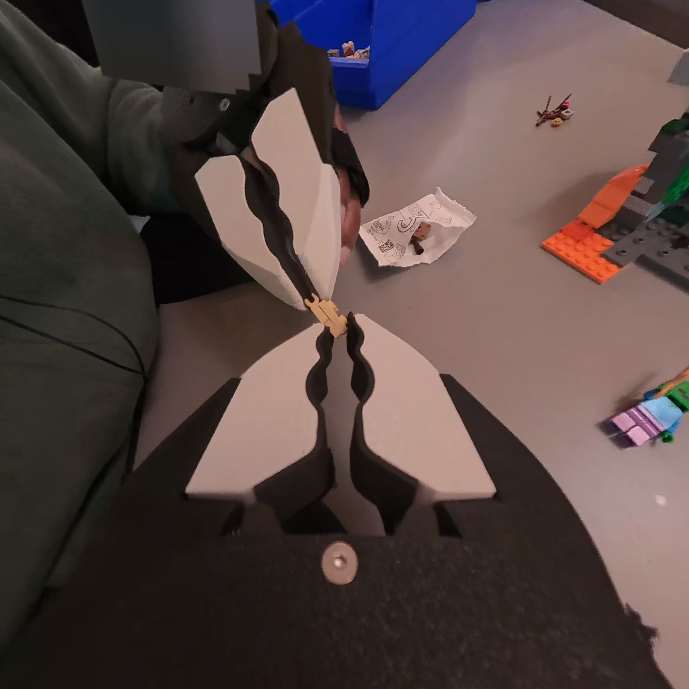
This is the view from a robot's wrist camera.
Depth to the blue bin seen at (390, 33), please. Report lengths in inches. Around 12.8 inches.
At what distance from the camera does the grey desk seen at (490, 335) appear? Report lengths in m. The grey desk seen at (490, 335) sits about 0.207 metres away.
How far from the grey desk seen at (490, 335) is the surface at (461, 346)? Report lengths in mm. Roughly 21 millimetres.
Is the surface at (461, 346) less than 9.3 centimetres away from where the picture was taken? nope
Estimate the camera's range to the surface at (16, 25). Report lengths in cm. It's about 22.2 centimetres away.
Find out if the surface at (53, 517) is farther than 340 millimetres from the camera nope
